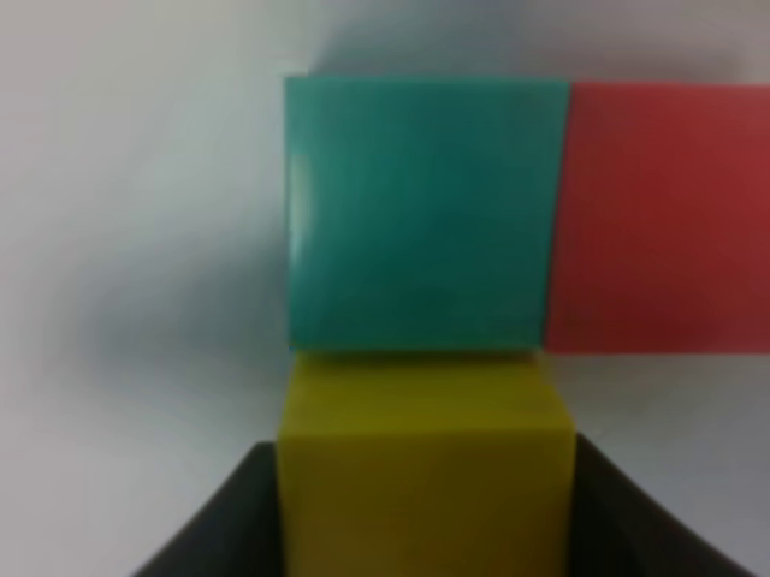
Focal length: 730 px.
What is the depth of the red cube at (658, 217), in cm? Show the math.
Actual size ~ 4.1 cm
Edges: (658, 83), (658, 352)
Apparent size = 352 - 83 = 269 px
Distance from the camera = focal length * actual size / apparent size = 730 * 4.1 / 269 = 11.1 cm
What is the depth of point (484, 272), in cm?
11.5
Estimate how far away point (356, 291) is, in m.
0.11
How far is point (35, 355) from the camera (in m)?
0.15
